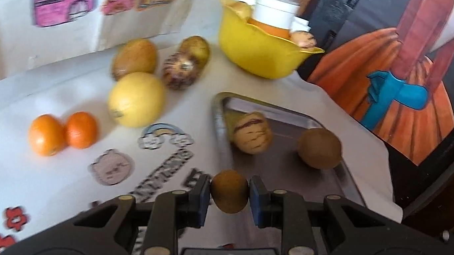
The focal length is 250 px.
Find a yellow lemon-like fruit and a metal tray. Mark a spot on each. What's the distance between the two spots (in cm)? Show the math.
Yellow lemon-like fruit: pixel (137, 98), depth ≈ 21.5 cm
Metal tray: pixel (281, 168), depth ≈ 29.4 cm
Offset in the image plane ≈ 16.7 cm
Depth offset = 29.4 - 21.5 = 7.9 cm
Distance = √(offset in the image plane² + depth offset²) = √(16.7² + 7.9²) = 18.5 cm
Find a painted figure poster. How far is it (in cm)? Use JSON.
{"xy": [410, 62], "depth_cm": 63.2}
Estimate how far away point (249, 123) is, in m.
0.27
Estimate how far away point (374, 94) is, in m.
0.73
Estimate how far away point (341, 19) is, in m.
0.66
